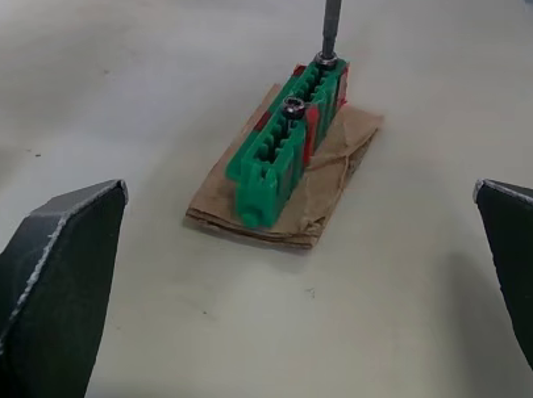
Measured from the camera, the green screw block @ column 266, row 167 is 0.097 meters away.
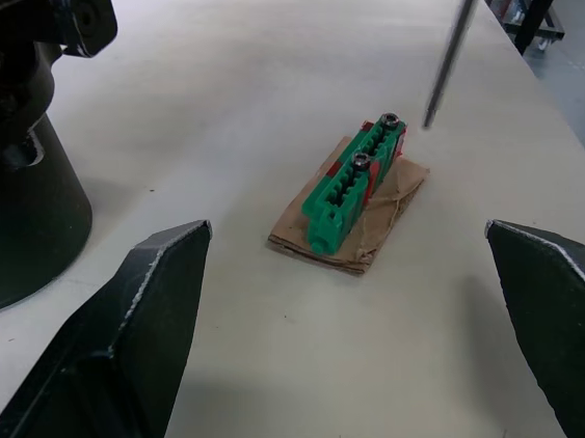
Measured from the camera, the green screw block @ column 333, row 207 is 0.099 meters away.
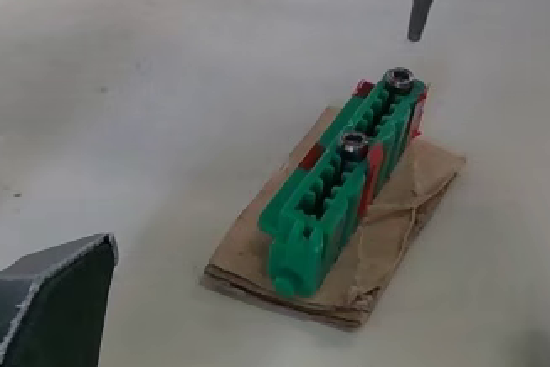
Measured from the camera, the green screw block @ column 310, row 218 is 0.099 meters away.
